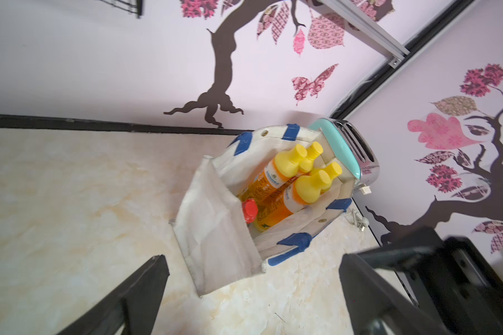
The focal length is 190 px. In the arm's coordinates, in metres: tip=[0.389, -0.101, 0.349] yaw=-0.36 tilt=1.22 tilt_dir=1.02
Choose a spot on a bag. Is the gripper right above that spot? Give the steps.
Bag: pixel (225, 257)
Going straight down, the gripper lands at: (162, 312)
Gap right in the picture ~ 0.050 m
Gap up in the picture ~ 0.052 m
Picture right, in the arm's axes = (cos(yaw), sin(yaw)) = (cos(-0.36), sin(-0.36)) = (0.936, -0.352)
Picture up, in the arm's axes = (-sin(yaw), cos(yaw)) = (0.352, 0.936)
Move = gap right * picture right + gap up * picture up = 0.050 * (0.936, -0.352) + 0.052 * (0.352, 0.936) = (0.065, 0.031) m
Goal = tip + move = (0.389, -0.101) + (0.065, 0.031) = (0.454, -0.070) m
Distance to move = sqrt(0.065**2 + 0.031**2) = 0.072 m
Lined up (within 0.02 m)? 0.072 >= 0.02, so no
